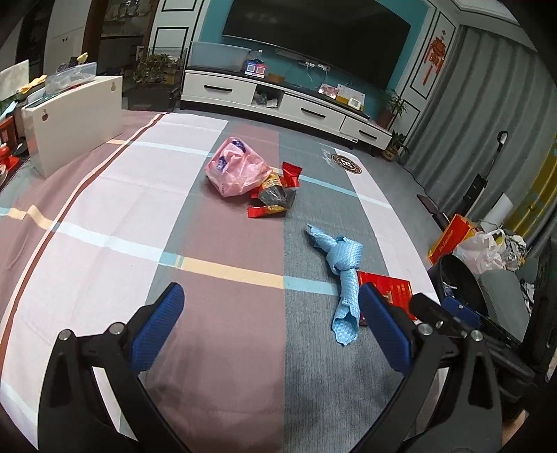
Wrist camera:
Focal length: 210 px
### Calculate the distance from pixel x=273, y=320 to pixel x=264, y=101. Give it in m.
1.83 metres

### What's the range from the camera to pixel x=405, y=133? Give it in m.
2.07 metres

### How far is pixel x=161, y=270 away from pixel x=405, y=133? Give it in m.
2.83 metres

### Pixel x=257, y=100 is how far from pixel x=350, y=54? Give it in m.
1.04 metres

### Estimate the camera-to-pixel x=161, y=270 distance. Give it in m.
0.18 metres

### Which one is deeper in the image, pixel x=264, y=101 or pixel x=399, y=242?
pixel x=264, y=101

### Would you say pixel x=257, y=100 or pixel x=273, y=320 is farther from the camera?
pixel x=257, y=100

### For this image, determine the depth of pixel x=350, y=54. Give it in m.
1.43 metres

